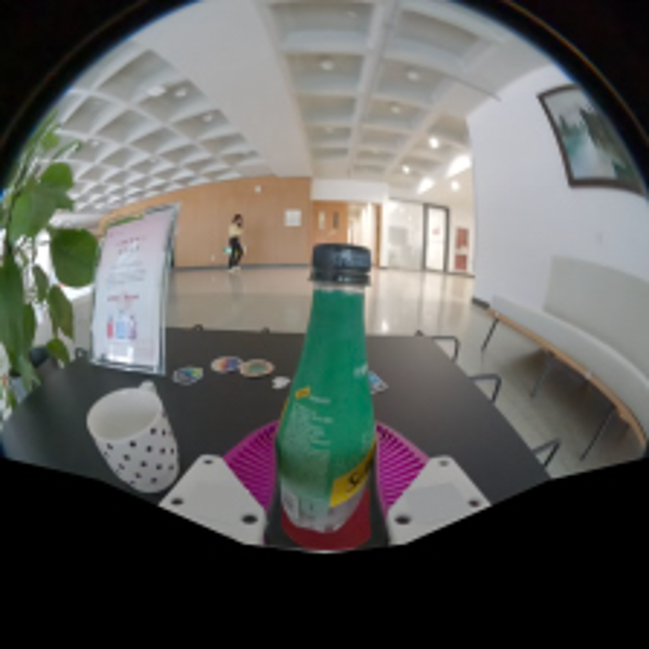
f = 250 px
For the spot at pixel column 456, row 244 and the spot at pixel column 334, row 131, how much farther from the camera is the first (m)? 1.82 m.
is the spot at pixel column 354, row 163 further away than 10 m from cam No.
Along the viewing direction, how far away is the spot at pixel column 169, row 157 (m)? Roughly 3.95 m.
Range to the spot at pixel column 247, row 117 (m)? Roughly 2.82 m.
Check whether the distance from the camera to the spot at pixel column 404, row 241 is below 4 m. No.
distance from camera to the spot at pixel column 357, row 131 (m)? 3.73 m or so.
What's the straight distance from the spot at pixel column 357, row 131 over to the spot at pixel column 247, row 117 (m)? approx 2.09 m
